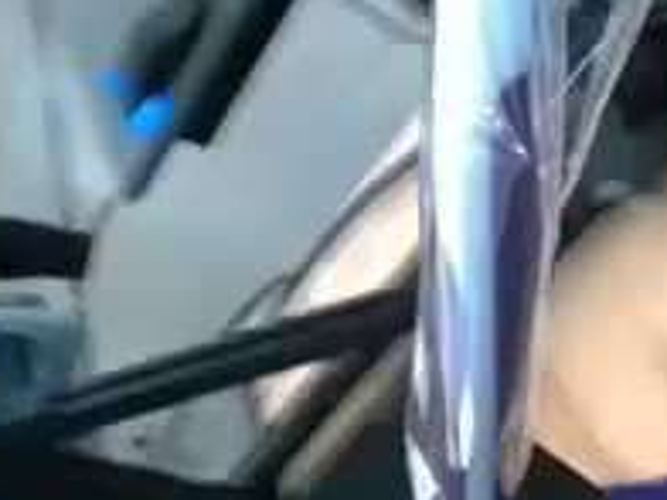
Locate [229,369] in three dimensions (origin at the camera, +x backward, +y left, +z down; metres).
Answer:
(-0.579, 0.054, 0.063)

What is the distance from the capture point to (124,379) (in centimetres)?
58.1

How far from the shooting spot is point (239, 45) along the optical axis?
875mm

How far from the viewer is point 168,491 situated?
646mm

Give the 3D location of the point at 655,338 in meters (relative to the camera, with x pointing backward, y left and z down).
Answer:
(-0.528, -0.154, 0.043)

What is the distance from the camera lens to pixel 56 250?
2.150m

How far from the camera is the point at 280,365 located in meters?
0.583

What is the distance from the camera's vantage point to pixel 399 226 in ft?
2.306

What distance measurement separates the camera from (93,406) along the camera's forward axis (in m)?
0.574

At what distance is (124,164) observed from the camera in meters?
0.926

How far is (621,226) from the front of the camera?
22.27 inches
